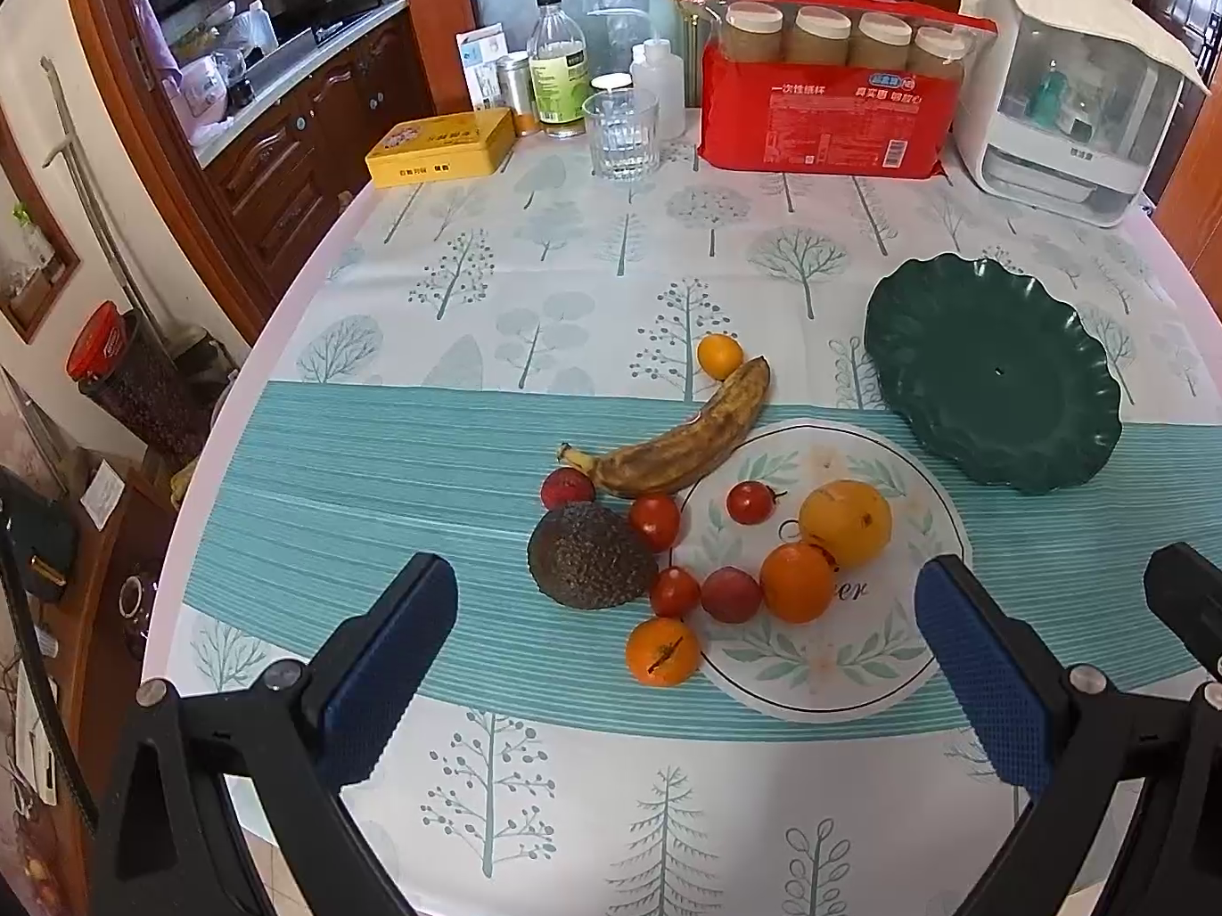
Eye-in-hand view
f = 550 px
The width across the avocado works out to 6.8 cm.
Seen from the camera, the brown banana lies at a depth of 33.2 cm.
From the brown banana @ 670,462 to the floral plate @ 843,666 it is 16.3 cm.
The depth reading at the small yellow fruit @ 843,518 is 28.9 cm.
